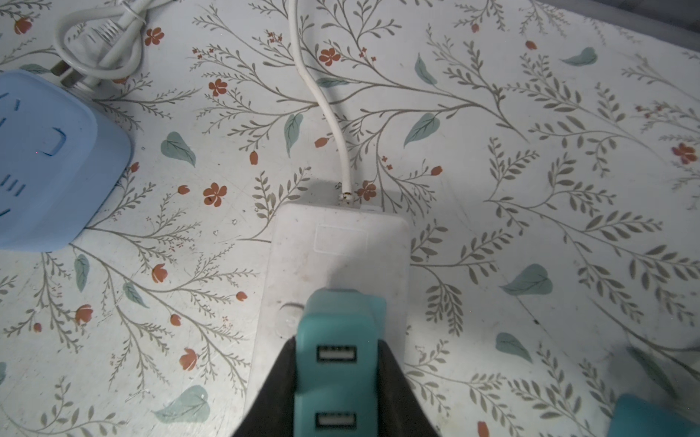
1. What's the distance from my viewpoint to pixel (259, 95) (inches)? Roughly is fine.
7 in
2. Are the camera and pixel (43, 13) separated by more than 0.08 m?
Yes
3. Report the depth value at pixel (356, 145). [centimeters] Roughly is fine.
18 cm
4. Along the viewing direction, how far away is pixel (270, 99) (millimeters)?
186 mm
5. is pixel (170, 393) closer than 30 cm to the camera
Yes
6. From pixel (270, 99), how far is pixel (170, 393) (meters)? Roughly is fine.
0.20 m
